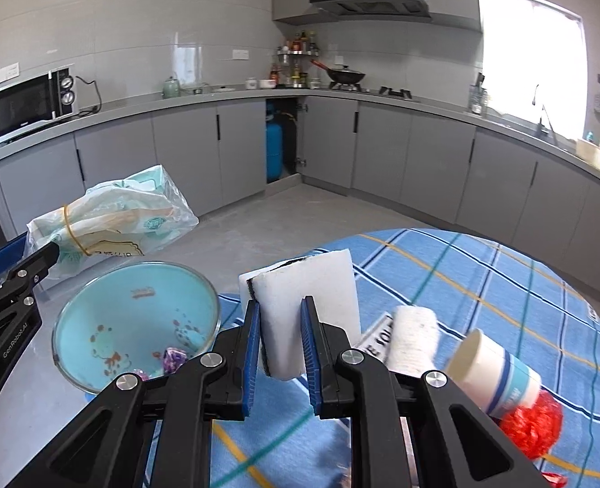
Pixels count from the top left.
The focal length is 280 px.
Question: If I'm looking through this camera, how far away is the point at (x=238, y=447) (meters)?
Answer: 0.153 m

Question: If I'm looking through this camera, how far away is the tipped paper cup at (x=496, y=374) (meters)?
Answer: 0.157 m

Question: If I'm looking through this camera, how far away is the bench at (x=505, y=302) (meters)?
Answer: 0.295 m

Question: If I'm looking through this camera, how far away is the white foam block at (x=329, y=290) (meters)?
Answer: 0.133 m

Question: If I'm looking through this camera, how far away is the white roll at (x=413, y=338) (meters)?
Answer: 0.237 m

